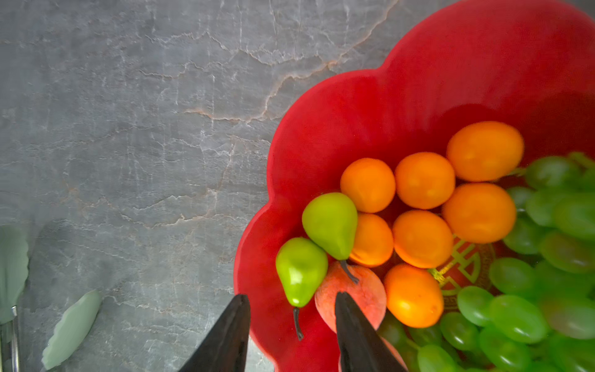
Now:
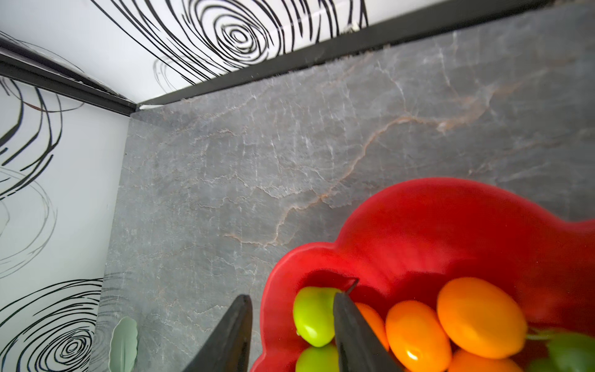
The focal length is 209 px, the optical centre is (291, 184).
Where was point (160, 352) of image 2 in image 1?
[73, 264]
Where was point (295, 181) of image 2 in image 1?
[296, 45]
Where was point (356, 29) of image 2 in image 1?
out of view
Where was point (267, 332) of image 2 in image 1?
[276, 180]
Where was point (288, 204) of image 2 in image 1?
[285, 72]
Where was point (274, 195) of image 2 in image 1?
[264, 62]
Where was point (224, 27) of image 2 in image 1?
out of view
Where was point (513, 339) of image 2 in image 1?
[517, 156]
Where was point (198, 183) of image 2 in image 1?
[141, 43]
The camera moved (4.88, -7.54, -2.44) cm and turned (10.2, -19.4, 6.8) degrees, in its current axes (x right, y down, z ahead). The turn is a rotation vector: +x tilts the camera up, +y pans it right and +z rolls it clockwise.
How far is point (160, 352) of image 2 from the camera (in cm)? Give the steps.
In image 1: (73, 264)
Lens distortion: small, but non-square pixels can throw off triangulation
Depth by eye ≈ 30.4 cm
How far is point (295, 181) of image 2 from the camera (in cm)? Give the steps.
In image 1: (296, 45)
Lens distortion: small, but non-square pixels can throw off triangulation
Depth by eye ≈ 20.1 cm
